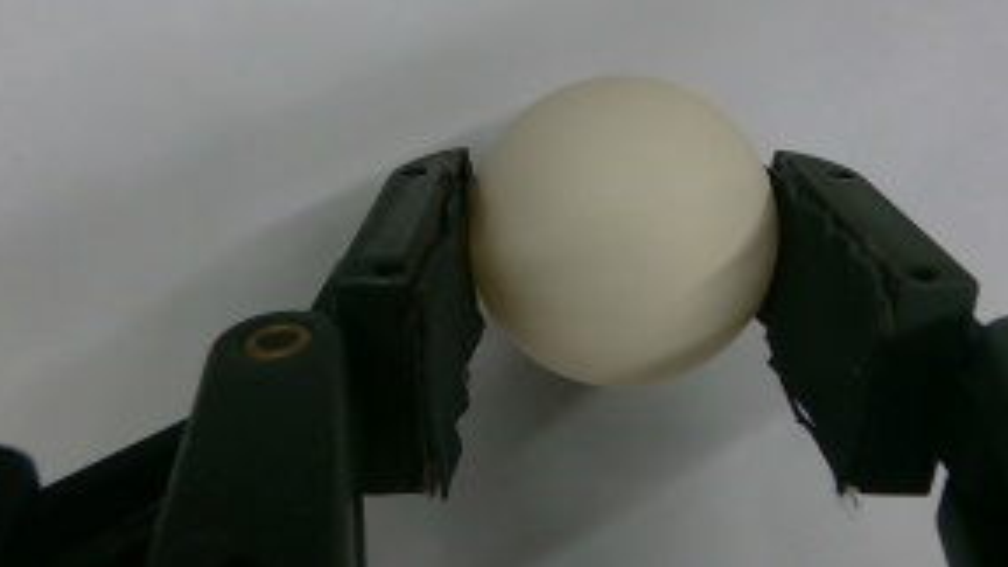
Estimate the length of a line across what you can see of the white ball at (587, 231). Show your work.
Physical span ≈ 3.6 cm
Edges: (470, 231), (775, 231)
Apparent span = 775 - 470 = 305 px
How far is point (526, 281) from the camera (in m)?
0.09
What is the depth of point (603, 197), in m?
0.08
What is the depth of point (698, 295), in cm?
8.3
